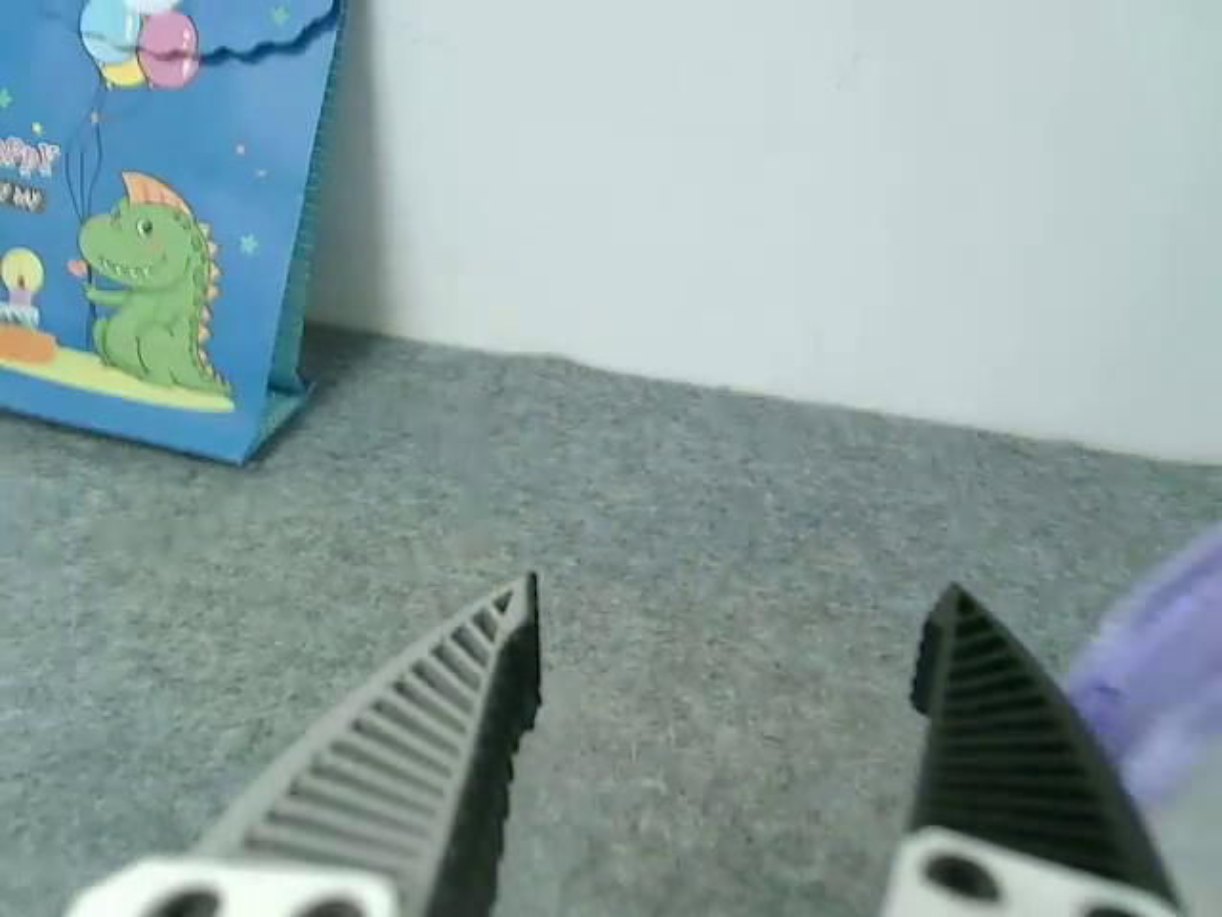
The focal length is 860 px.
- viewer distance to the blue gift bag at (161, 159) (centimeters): 42
